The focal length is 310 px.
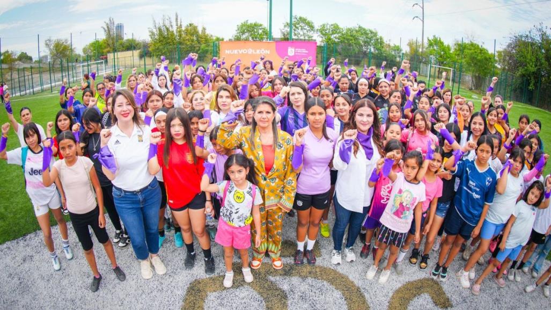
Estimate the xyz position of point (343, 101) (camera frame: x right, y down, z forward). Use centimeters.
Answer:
(90, -70, 409)

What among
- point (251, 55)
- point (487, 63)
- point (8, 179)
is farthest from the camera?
point (487, 63)

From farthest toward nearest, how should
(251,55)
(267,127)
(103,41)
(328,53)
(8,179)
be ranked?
1. (103,41)
2. (328,53)
3. (251,55)
4. (8,179)
5. (267,127)

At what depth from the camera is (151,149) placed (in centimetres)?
323

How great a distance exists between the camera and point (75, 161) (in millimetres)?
3324

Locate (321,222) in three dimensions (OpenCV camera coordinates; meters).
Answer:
(0.70, 1.02, 4.65)

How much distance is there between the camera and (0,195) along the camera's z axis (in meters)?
5.47

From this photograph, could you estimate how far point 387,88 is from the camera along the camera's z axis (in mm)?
5625

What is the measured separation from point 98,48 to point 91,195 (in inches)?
2481

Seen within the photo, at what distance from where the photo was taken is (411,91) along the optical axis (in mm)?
5570

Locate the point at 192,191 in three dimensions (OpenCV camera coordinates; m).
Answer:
(-0.92, 0.40, 3.42)

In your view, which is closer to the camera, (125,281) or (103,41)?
(125,281)

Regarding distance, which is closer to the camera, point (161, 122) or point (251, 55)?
point (161, 122)

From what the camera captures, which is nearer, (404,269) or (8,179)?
(404,269)

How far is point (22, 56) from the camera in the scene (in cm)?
4225

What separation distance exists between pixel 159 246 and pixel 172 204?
71 cm

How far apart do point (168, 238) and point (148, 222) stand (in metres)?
0.99

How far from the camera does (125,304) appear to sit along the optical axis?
10.9 ft

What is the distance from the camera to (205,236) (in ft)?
11.9

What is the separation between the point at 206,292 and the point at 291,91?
8.31 ft

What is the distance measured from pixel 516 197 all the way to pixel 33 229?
643cm

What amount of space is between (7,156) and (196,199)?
217 centimetres

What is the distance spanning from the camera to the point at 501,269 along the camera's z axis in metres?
3.73
